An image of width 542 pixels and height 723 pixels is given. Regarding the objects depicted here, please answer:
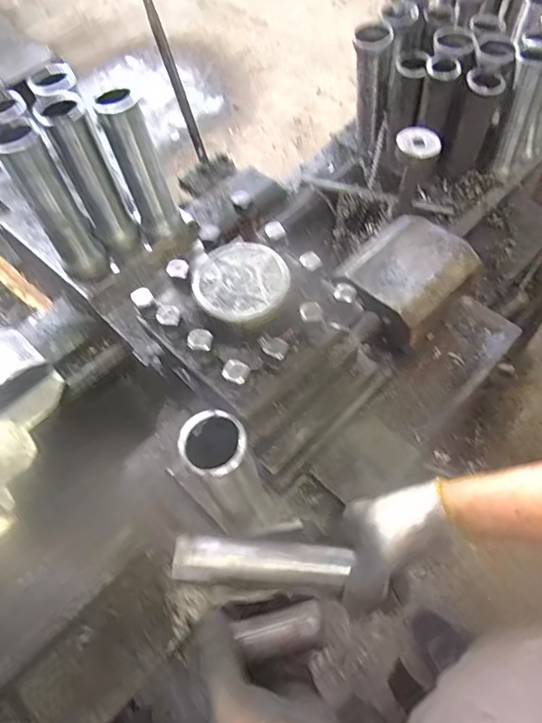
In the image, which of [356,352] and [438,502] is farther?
[356,352]

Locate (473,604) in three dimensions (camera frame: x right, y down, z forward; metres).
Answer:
(0.506, 0.603, 1.267)

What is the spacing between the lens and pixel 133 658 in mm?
582

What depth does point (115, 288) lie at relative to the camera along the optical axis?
0.659 meters

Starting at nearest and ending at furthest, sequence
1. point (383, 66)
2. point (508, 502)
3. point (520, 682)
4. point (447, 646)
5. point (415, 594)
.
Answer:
point (520, 682), point (508, 502), point (383, 66), point (447, 646), point (415, 594)

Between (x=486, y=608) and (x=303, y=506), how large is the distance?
985mm

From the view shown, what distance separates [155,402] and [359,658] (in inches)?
34.85

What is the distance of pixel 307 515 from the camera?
53.7 cm

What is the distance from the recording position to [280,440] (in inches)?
20.02

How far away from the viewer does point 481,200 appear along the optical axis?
76.3 centimetres

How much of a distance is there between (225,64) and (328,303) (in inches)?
98.93

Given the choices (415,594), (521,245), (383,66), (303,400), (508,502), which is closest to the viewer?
(508,502)

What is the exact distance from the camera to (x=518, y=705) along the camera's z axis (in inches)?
12.21

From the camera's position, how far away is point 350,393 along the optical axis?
538 mm

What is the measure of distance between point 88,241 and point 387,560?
0.497 meters

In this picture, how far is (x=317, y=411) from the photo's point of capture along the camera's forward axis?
1.713 feet

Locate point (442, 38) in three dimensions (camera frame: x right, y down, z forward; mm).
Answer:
(239, -451, 674)

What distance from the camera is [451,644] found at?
117.7 cm

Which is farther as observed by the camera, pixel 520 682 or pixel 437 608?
pixel 437 608

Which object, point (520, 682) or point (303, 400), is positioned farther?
point (303, 400)

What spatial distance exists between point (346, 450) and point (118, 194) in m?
0.418

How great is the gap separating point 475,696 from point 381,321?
35.4 cm

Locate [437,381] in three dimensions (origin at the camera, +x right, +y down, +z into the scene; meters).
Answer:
(0.202, 0.024, 0.603)
